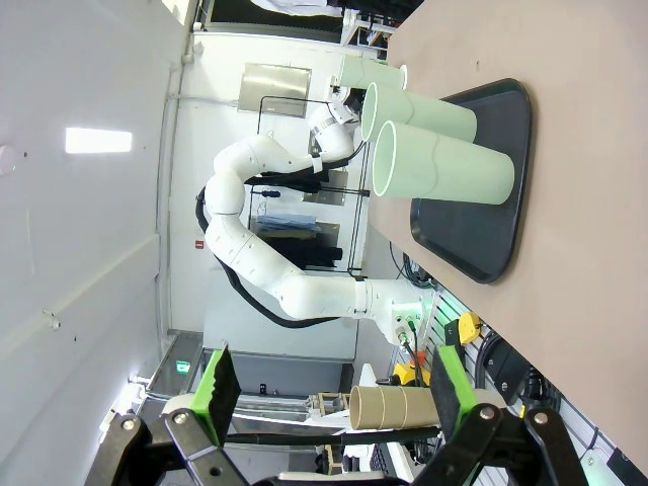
Query: Which is nearer to the camera, would you say: the spot at (112, 215) or the spot at (354, 414)? Tell me briefly.
Result: The spot at (354, 414).
Query: The spot at (612, 388) to the spot at (112, 215), how far? In meters, please. Tell me briefly.
Result: Roughly 3.41 meters in a straight line.
Query: Could you figure out which of the spot at (315, 19) and the spot at (612, 388) is farther away? Tell me briefly.
Result: Farther: the spot at (315, 19)
Query: Tell which is farther away: the spot at (46, 134) or the spot at (149, 227). Tell me briefly.
Result: The spot at (149, 227) lies farther out.
Query: How far is it from the spot at (354, 414) over to the spot at (149, 227)? In meters, please. Tell me briefly.
Result: About 3.68 meters, straight-line.
Query: What's the depth of the spot at (89, 243) in this frame? In meters, please. Tell me briefly.
Result: It's 2.48 meters away.
